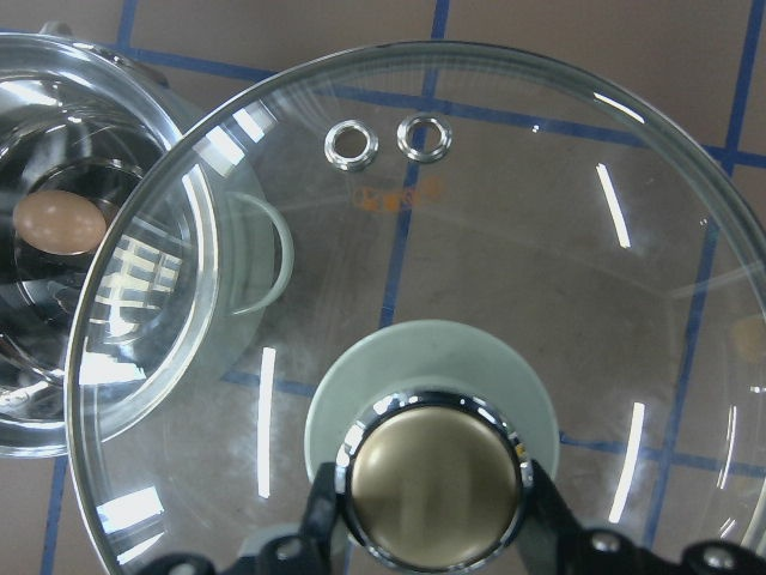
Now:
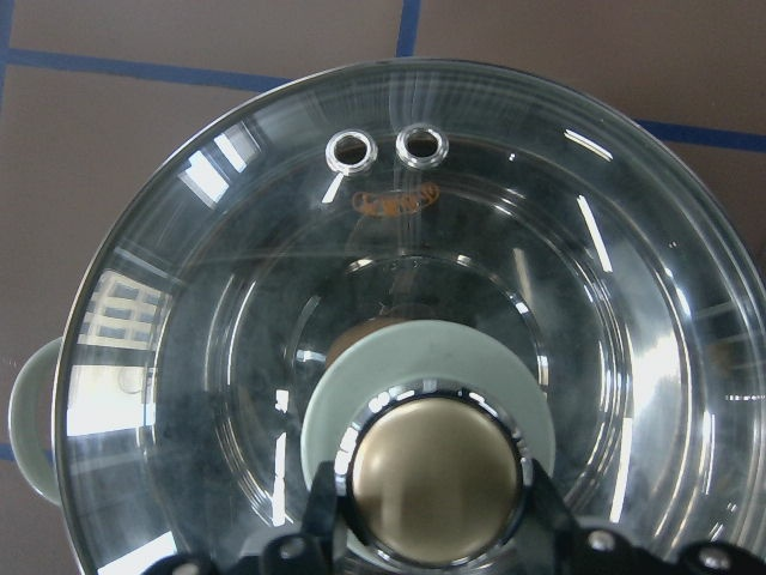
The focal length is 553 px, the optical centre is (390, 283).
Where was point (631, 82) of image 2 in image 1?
[291, 47]
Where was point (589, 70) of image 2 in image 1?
[261, 37]
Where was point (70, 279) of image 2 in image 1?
out of view
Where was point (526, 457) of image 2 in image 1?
moved
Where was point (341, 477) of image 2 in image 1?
moved
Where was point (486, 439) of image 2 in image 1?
moved
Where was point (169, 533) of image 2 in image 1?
out of view
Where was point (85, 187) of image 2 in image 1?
out of view
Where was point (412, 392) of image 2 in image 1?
moved
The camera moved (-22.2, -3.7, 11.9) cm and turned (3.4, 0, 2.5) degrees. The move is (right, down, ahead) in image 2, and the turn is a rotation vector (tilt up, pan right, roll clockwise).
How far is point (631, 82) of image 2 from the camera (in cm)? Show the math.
Same point in image 1: (291, 47)
Lens distortion: small
Without the rotation = (291, 47) rotated by (-3.4, 0, -2.5) degrees = (284, 89)
Shift in x = 284 − 631 = -347 px
Pixels from centre = 284 − 390 = -106 px
Depth = (focal length × move right − pixels from centre × move ahead) / shift = (553 × (-22.2) − (-106) × 11.9) / (-347) = (-12276.6 − (-1261.4)) / (-347) = -11015.2 / (-347) = 31.7 cm
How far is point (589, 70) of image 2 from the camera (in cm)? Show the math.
Same point in image 1: (261, 37)
Lens distortion: small
Without the rotation = (261, 37) rotated by (-3.4, 0, -2.5) degrees = (254, 81)
Shift in x = 254 − 589 = -335 px
Pixels from centre = 254 − 390 = -136 px
Depth = (focal length × move right − pixels from centre × move ahead) / shift = (553 × (-22.2) − (-136) × 11.9) / (-335) = (-12276.6 − (-1618.4)) / (-335) = -10658.2 / (-335) = 31.8 cm
